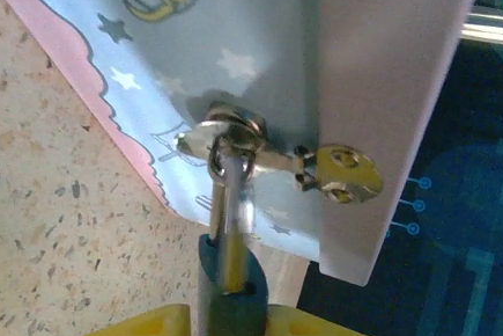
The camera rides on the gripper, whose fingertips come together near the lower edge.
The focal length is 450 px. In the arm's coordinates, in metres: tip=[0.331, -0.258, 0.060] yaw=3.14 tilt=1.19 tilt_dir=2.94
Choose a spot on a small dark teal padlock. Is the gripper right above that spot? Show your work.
Small dark teal padlock: pixel (231, 291)
Spot straight below the gripper: (38, 257)
Gap right in the image ≈ -0.002 m
Gap up in the image ≈ 0.016 m (measured parallel to the ground, though from here the point appears below the landing spot)
Image right, in the arm's axes = (cos(yaw), sin(yaw)) = (cos(3.14), sin(3.14)) = (-1.000, 0.002)
Image up, in the arm's axes = (-sin(yaw), cos(yaw)) = (-0.002, -1.000)
Move = gap right × image right + gap up × image up = -0.002 × (-1.000, 0.002) + 0.016 × (-0.002, -1.000) = (0.002, -0.016) m
Goal = tip + move = (0.331, -0.258) + (0.002, -0.016) = (0.333, -0.274) m
Length of the move = √(0.002² + (-0.016)²) = 0.016 m
Lined up (within 0.02 m)? 0.016 < 0.02, so yes
